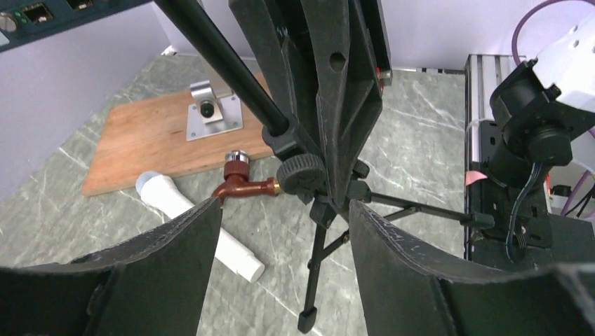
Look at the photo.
Prompt: The spot at (x=189, y=104) farther than the spot at (x=26, y=254) by in inches? Roughly is fine.
Response: ~6 in

Prompt: The spot at (x=90, y=51) farther than the brown wooden board at (x=154, y=140) by in inches? Roughly is fine.
Response: ~3 in

Prompt: The spot at (x=245, y=139) farther than the spot at (x=237, y=321) by in inches? Roughly is fine.
Response: ~6 in

Prompt: The spot at (x=39, y=114) farther than the spot at (x=549, y=218) by in inches? Roughly is fine.
Response: ~7 in

Prompt: What is the distance between the brown wooden board at (x=154, y=140) and the spot at (x=237, y=321), measured point to point in inches? Roughly is fine.
Response: ~14 in

